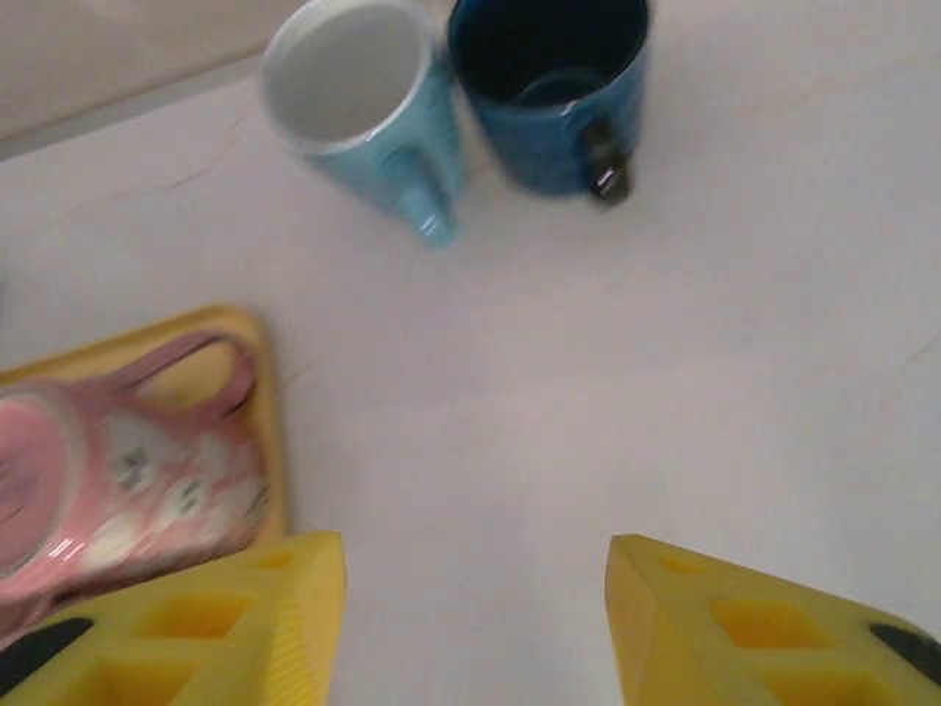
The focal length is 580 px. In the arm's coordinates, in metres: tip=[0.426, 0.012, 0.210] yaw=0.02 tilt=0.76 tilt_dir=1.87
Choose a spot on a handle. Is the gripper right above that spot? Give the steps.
Handle: pixel (422, 199)
Where the gripper would land: (577, 522)
Error right in the picture: about -0.053 m
Error up in the picture: about 0.135 m
Picture right, in the arm's axes = (cos(yaw), sin(yaw)) = (cos(0.02), sin(0.02)) = (1.000, 0.020)
Picture up, in the arm's axes = (-sin(yaw), cos(yaw)) = (-0.020, 1.000)
Move = error right * picture right + error up * picture up = -0.053 * (1.000, 0.020) + 0.135 * (-0.020, 1.000) = (-0.056, 0.134) m
New position = tip + move = (0.426, 0.012) + (-0.056, 0.134) = (0.370, 0.146) m
Distance to move = sqrt((-0.056)^2 + 0.134^2) = 0.145 m
Lined up (within 0.02 m)? 0.145 >= 0.02, so no
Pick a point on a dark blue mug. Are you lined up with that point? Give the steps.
Dark blue mug: pixel (550, 69)
Where the gripper would land: (577, 522)
Error right in the picture: about -0.001 m
Error up in the picture: about 0.229 m
Picture right, in the arm's axes = (cos(yaw), sin(yaw)) = (cos(0.02), sin(0.02)) = (1.000, 0.020)
Picture up, in the arm's axes = (-sin(yaw), cos(yaw)) = (-0.020, 1.000)
Move = error right * picture right + error up * picture up = -0.001 * (1.000, 0.020) + 0.229 * (-0.020, 1.000) = (-0.006, 0.229) m
New position = tip + move = (0.426, 0.012) + (-0.006, 0.229) = (0.420, 0.241) m
Distance to move = sqrt((-0.006)^2 + 0.229^2) = 0.229 m
Lined up (within 0.02 m)? 0.229 >= 0.02, so no
